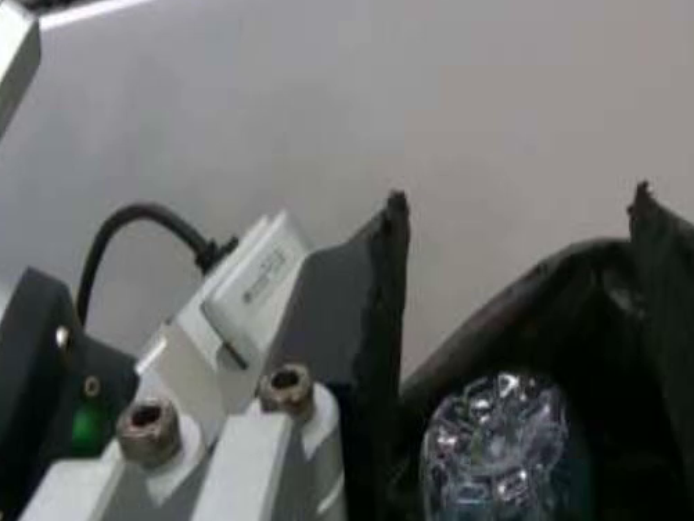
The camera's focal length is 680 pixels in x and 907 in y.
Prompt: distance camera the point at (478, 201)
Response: 586 millimeters

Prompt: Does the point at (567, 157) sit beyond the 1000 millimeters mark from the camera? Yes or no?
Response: no

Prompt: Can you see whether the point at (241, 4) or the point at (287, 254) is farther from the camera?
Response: the point at (241, 4)

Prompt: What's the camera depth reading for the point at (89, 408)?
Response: 224 millimeters

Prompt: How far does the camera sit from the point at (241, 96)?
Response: 519 millimeters

